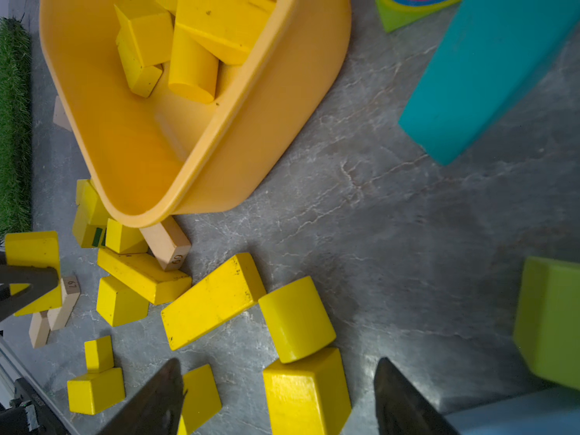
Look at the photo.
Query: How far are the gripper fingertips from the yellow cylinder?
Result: The separation between the fingertips and the yellow cylinder measures 3.1 cm.
